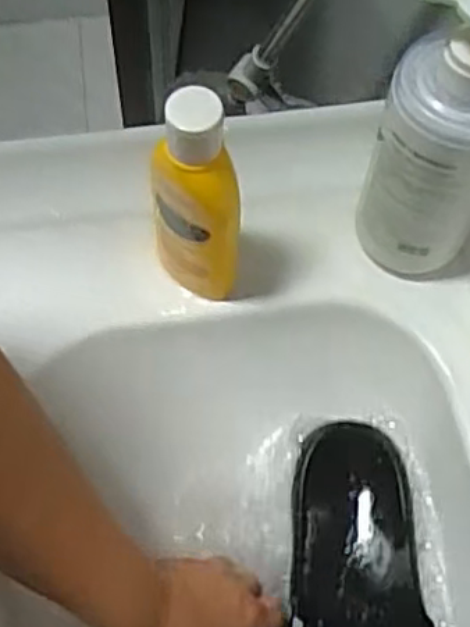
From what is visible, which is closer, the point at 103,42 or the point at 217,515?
the point at 217,515

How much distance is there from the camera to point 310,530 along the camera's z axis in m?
0.625

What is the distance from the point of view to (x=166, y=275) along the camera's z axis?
0.612 metres

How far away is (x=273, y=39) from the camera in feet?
3.187

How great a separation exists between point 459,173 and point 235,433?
258 mm

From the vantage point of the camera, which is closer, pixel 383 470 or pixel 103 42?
pixel 383 470

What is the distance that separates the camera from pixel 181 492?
62.8cm

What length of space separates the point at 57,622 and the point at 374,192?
0.329 meters

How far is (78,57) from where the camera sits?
67.49 inches

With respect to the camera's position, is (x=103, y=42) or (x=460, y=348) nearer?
(x=460, y=348)

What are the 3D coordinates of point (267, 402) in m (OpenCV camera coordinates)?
(0.023, 0.063, 0.629)

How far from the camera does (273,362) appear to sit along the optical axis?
0.620 metres

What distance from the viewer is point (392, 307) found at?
0.611 m

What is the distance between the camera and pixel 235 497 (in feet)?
2.070

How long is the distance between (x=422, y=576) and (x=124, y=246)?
0.308 m

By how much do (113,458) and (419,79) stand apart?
342mm

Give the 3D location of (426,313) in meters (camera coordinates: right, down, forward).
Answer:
(0.135, -0.001, 0.612)

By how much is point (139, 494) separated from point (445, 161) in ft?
1.053

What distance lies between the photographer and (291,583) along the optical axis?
2.047ft

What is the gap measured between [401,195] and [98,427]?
0.272 metres

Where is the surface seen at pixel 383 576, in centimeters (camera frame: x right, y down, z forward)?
(10.0, 17.7, 61.5)
